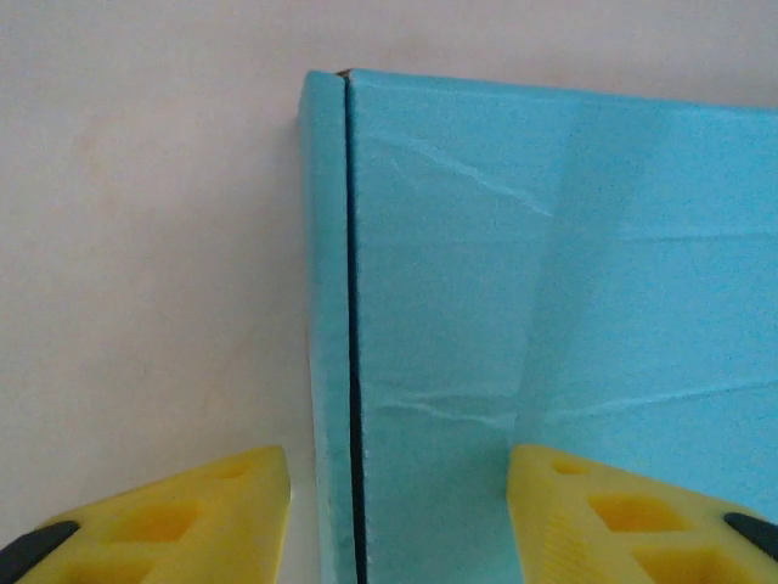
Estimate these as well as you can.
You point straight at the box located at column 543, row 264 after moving 3.6 cm to the right and 2.7 cm up.
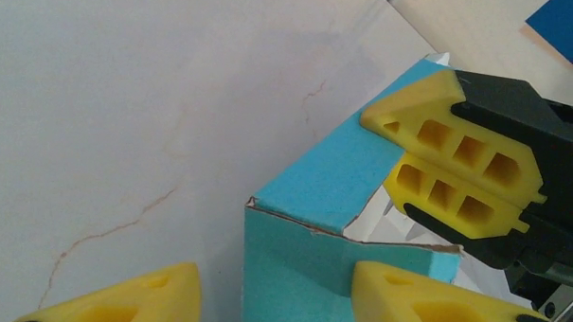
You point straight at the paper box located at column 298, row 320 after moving 0.6 cm to the right and 1.9 cm down.
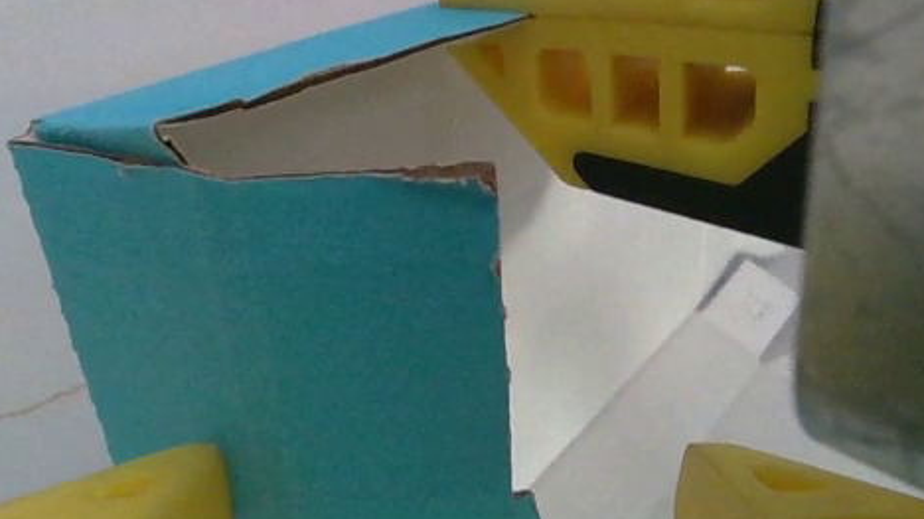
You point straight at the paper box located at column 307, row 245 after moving 1.5 cm to the left and 3.5 cm up.
